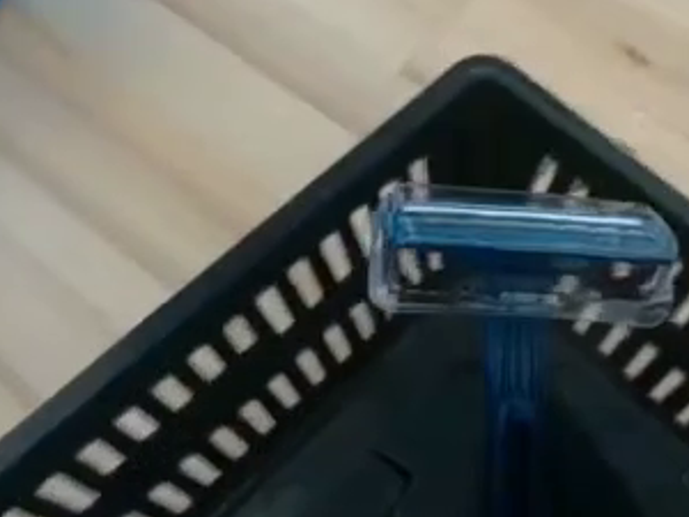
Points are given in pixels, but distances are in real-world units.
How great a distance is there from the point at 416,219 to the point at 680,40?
13.5 cm

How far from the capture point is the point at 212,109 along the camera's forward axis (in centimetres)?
19.0

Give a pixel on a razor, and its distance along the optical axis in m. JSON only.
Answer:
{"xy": [517, 267], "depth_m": 0.092}

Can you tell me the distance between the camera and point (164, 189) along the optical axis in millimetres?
182

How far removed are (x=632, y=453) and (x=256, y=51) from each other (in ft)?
0.503

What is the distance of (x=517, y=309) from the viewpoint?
94 mm

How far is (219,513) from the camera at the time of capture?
14.3 centimetres

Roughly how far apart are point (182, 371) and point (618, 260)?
66mm

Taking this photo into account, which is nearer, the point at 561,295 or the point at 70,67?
the point at 561,295

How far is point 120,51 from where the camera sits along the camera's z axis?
0.657 feet

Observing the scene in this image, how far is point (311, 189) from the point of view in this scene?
0.393ft

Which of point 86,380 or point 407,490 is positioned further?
point 86,380

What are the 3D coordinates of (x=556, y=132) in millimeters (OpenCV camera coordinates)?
(35, -21, 118)

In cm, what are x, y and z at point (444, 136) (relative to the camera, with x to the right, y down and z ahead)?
(1.7, -2.1, 12.6)

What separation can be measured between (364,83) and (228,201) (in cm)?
4.5

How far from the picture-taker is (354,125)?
18.5 centimetres

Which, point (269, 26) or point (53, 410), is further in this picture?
point (269, 26)

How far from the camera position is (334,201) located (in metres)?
0.119
